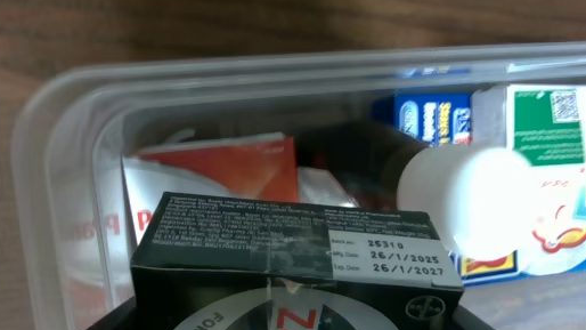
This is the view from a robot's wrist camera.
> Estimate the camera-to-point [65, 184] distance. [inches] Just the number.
6.5
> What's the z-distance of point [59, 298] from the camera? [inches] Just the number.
6.6
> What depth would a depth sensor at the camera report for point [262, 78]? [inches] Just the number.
7.3
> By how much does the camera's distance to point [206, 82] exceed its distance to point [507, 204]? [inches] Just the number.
3.4
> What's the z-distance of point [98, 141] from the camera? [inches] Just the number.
6.6
